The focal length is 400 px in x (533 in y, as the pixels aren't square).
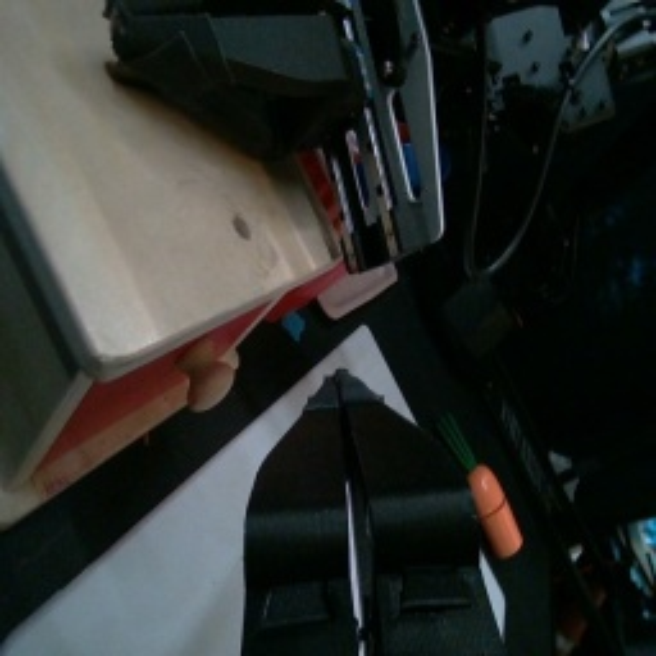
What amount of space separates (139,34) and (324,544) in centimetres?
11.6

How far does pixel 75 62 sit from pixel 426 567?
0.134 meters

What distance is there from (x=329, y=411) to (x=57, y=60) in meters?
0.105

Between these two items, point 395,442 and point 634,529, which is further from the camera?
point 634,529

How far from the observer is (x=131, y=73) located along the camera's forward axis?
0.400 ft

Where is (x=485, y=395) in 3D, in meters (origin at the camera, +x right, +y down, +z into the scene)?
(0.194, 0.061, 0.492)

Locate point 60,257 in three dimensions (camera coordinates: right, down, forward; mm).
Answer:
(-62, -12, 91)

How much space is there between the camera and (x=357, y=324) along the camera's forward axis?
1.183 feet

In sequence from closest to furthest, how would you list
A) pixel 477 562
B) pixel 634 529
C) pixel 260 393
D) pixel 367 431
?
pixel 477 562, pixel 367 431, pixel 260 393, pixel 634 529

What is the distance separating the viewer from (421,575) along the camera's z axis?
72 millimetres

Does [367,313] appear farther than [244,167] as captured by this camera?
Yes

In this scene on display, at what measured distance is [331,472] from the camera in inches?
3.38

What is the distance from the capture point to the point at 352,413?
11.2 cm

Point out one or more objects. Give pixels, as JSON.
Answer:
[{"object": "drawer knob", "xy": [211, 380]}]

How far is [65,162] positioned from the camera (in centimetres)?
10.0

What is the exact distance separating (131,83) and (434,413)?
345 mm

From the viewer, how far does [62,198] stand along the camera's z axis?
97 millimetres

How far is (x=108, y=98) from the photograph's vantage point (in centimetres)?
11.8
